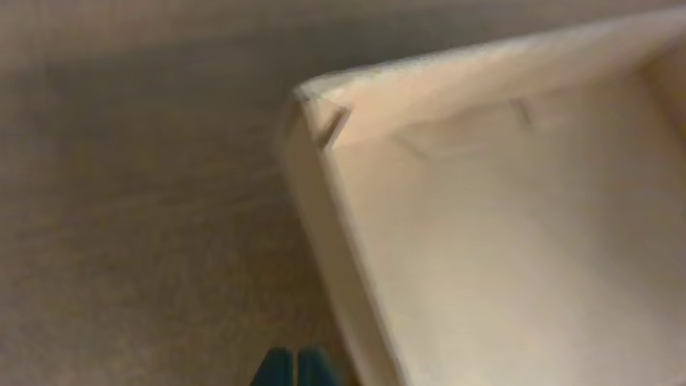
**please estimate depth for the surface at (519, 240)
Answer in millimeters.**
Looks like 191 millimeters.

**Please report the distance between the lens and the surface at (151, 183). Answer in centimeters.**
Roughly 23.7 centimeters from the viewpoint.

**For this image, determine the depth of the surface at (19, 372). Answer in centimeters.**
About 19.7 centimeters.

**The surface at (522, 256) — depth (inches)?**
7.4 inches.

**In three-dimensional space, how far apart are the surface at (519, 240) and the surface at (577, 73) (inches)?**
Around 3.2 inches.

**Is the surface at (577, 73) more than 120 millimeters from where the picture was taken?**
Yes.

